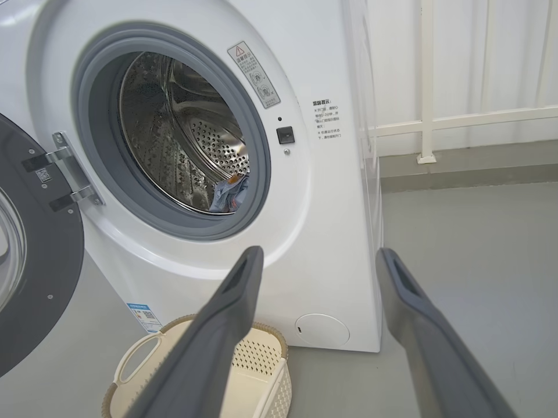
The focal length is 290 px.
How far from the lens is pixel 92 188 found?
20.73 inches

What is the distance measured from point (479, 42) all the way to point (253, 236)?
3.321 ft

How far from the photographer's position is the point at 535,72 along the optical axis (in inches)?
33.77

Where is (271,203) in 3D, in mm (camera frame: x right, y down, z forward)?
(-10, -8, 435)

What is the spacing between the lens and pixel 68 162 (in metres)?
0.50

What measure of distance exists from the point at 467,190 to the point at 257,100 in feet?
3.02

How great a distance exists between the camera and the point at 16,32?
0.40 metres

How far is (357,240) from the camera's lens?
0.40 m

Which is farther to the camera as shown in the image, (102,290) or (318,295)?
(102,290)

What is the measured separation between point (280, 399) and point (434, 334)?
44.8cm

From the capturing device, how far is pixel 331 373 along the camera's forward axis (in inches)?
20.51

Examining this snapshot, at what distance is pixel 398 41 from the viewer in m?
0.91

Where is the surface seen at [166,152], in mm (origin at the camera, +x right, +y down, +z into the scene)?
(-268, -135, 719)

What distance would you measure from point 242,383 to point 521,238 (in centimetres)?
76.8

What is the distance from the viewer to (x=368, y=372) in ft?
1.65

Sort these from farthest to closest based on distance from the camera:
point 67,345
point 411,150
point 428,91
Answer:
point 411,150 → point 428,91 → point 67,345

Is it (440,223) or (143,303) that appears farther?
(440,223)
